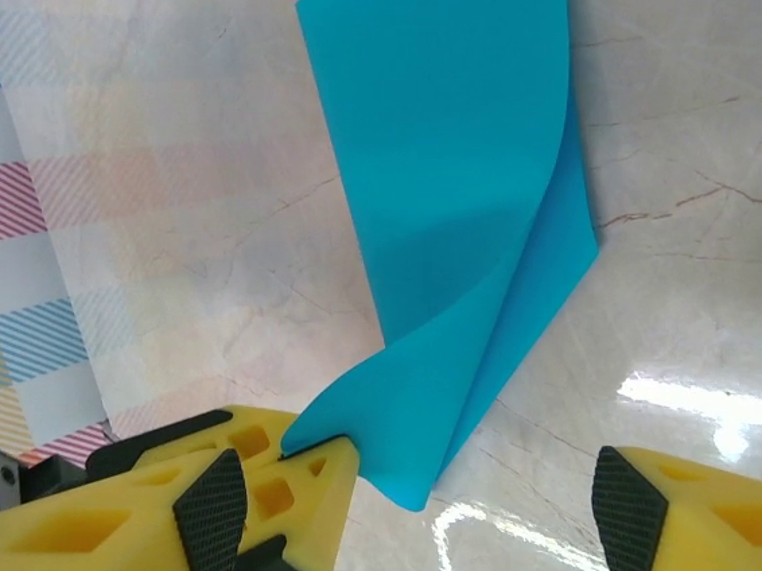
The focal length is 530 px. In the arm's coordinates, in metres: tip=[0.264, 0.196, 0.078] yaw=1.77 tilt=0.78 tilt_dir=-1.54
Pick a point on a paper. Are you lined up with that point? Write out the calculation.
Paper: pixel (438, 47)
Where the gripper would land, going straight down: (602, 343)
Error right in the picture ≈ -0.055 m
Error up in the picture ≈ 0.075 m
Picture right, in the arm's axes = (cos(yaw), sin(yaw)) = (cos(1.77), sin(1.77)) = (-0.198, 0.980)
Picture up, in the arm's axes = (-sin(yaw), cos(yaw)) = (-0.980, -0.198)
Move = error right × picture right + error up × picture up = -0.055 × (-0.198, 0.980) + 0.075 × (-0.980, -0.198) = (-0.063, -0.069) m
Target = tip + move = (0.264, 0.196) + (-0.063, -0.069) = (0.201, 0.127) m
Length of the move = √((-0.063)² + (-0.069)²) = 0.093 m
Lined up (within 0.02 m)? 0.093 ≥ 0.02, so no
